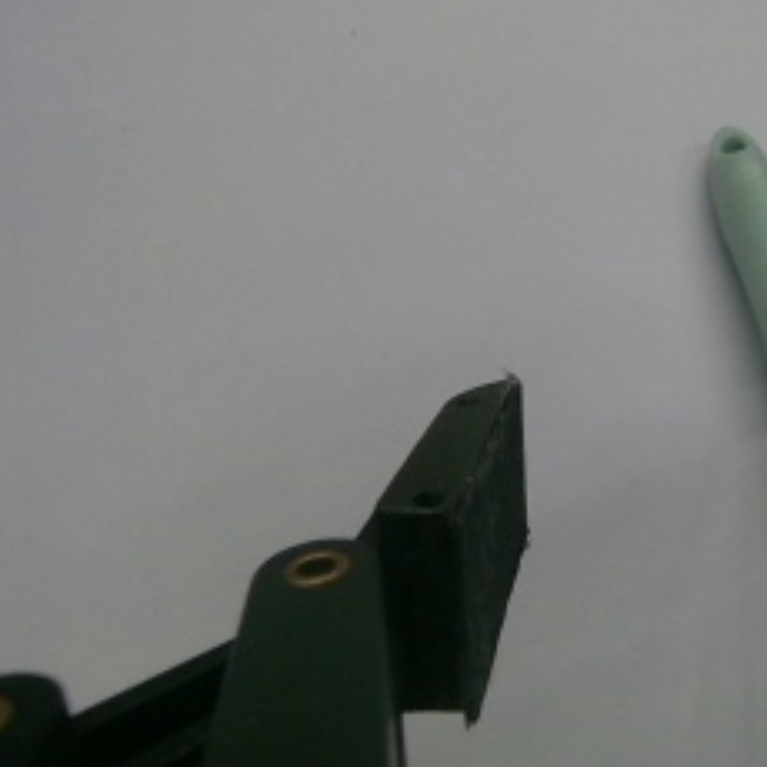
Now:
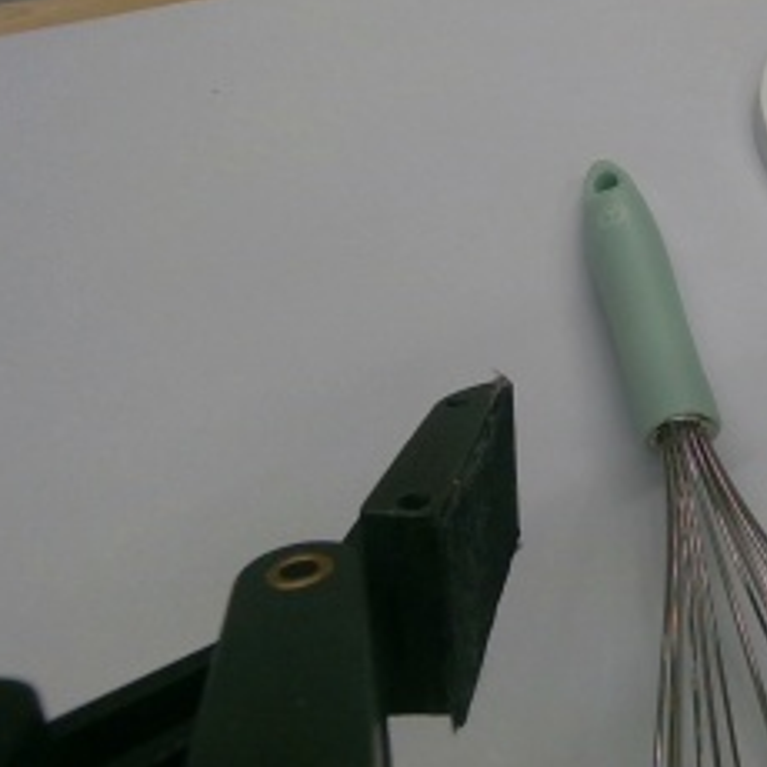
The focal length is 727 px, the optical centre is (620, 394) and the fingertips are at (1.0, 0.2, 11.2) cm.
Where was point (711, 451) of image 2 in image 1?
out of view
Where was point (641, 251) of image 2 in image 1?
out of view
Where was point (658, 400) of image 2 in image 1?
out of view
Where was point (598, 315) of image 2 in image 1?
[719, 268]
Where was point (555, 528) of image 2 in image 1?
[667, 473]
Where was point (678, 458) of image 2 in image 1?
out of view
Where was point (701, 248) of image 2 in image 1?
out of view
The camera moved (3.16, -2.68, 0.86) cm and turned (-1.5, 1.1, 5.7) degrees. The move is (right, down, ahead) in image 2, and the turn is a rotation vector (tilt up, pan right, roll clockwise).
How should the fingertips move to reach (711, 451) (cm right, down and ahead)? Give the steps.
Match in image 1: out of view, so can't triangulate
Depth ≈ 18.1 cm
Right of the camera = (x - centre x) · depth / focal length = (711 - 620) · 18.1 / 727 = 2.3 cm
Down from the camera = (y - centre y) · depth / focal length = (451 - 394) · 18.1 / 727 = 1.4 cm
From the fingertips = (right, down, depth) - fingertips = (2.3, 1.4, 18.1) - (1.0, 0.2, 11.2) = (1.3, 1.2, 6.9) cm
Between the fingers? no
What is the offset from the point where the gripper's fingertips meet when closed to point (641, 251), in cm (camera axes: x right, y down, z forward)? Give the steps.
Match in image 1: out of view, so can't triangulate
Depth ≈ 22.3 cm
Right of the camera = (x - centre x) · depth / focal length = (641 - 620) · 22.3 / 727 = 0.6 cm
Down from the camera = (y - centre y) · depth / focal length = (251 - 394) · 22.3 / 727 = -4.4 cm
From the fingertips = (right, down, depth) - fingertips = (0.6, -4.4, 22.3) - (1.0, 0.2, 11.2) = (-0.4, -4.6, 11.1) cm
Between the fingers? no
